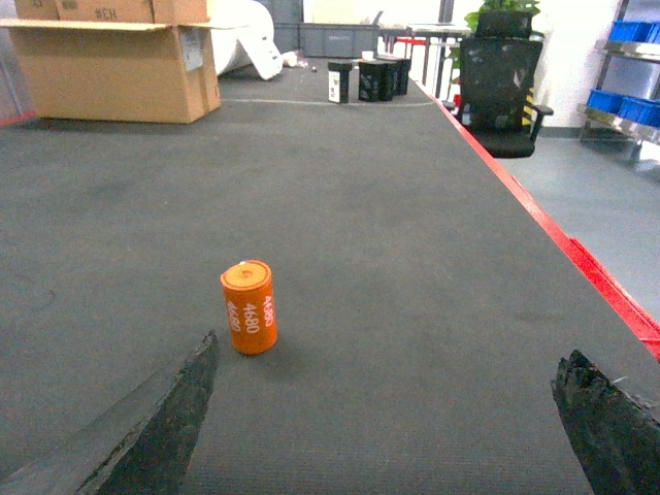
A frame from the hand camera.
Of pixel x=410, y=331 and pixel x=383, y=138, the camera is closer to pixel x=410, y=331.
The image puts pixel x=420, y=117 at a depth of 1327 mm.
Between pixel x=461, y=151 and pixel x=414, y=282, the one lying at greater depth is pixel x=461, y=151.
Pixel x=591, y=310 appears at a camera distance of 476 mm.
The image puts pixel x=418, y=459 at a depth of 318 mm.
